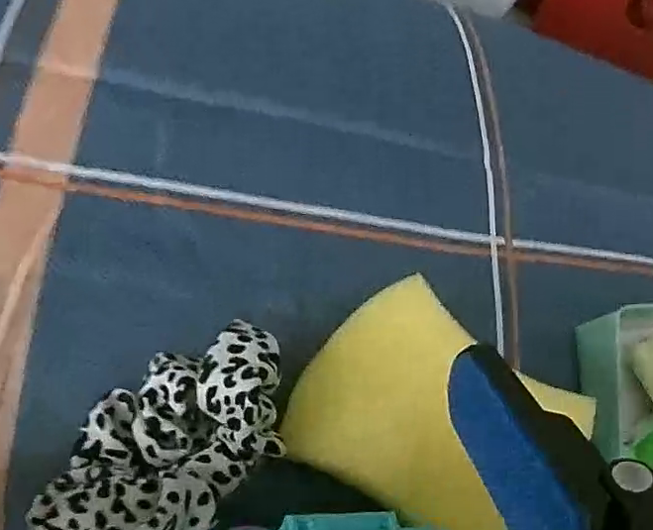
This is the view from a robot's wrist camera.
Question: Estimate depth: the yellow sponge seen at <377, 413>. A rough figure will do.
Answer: ~19 cm

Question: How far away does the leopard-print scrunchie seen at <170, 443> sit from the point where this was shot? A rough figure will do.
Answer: ~18 cm

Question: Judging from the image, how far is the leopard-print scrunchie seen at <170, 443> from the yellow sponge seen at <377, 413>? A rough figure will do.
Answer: ~6 cm

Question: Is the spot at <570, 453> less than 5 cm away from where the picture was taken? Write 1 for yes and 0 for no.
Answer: 0

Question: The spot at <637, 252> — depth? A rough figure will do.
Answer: ~32 cm

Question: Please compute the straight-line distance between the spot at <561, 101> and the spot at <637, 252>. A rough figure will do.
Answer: ~10 cm

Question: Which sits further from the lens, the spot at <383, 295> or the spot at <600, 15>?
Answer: the spot at <600, 15>

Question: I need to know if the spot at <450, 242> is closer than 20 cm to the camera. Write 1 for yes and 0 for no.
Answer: 0

